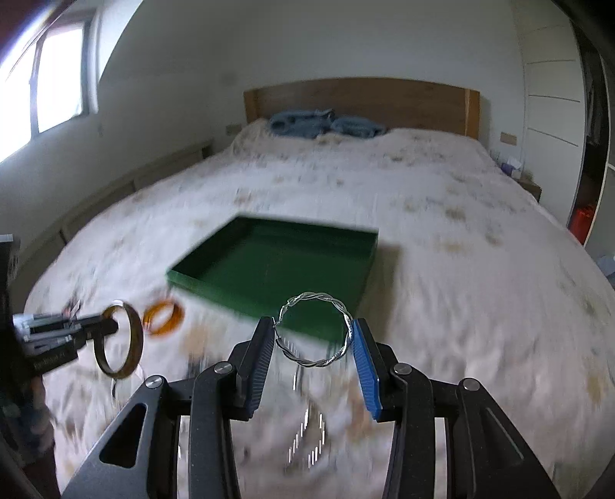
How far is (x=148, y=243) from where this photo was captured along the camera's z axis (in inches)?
19.43

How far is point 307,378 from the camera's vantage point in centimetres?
22.8

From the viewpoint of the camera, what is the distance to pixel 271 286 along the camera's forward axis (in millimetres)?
345

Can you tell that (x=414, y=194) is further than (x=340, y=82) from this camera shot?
No

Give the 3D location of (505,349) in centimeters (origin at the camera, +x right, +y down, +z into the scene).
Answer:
(23.8, 10.9, 20.7)

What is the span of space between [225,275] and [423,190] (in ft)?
1.899

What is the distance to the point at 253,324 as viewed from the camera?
0.957ft

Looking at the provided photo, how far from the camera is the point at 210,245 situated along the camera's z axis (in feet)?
1.397

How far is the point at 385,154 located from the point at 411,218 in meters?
0.728

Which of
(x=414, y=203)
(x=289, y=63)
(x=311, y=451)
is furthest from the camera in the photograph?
(x=289, y=63)

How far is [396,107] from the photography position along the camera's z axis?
1353mm

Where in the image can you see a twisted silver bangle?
(348, 327)

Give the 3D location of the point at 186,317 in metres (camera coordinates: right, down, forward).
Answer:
(-0.182, 0.081, 0.302)

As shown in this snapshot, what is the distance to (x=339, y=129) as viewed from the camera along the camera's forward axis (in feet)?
4.254

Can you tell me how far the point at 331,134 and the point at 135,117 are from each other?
4.624 feet

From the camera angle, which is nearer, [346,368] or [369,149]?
[346,368]

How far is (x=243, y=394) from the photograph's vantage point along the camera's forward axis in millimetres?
65

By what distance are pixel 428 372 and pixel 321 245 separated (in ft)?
0.919
